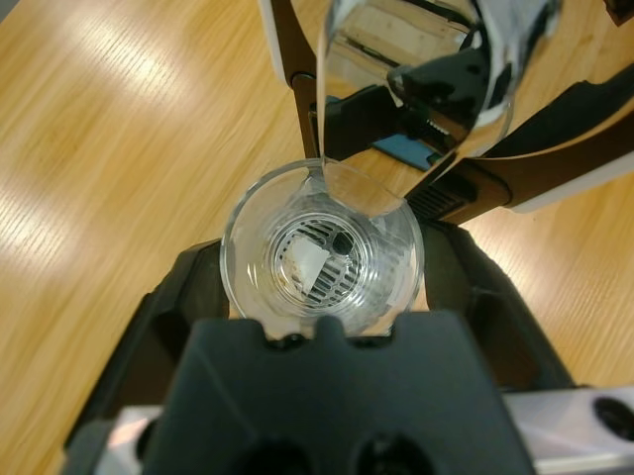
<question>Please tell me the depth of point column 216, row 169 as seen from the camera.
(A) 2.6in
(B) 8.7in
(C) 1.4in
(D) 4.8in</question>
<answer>(B)</answer>
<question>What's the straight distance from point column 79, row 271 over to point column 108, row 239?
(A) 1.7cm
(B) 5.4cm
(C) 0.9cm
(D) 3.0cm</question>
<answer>(D)</answer>
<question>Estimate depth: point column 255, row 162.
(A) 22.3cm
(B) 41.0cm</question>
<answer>(A)</answer>
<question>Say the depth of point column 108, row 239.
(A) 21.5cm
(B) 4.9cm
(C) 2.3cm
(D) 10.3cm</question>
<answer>(A)</answer>
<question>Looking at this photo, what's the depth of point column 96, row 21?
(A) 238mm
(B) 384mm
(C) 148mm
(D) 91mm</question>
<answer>(A)</answer>
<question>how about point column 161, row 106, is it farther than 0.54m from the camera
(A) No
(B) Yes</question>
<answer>(A)</answer>
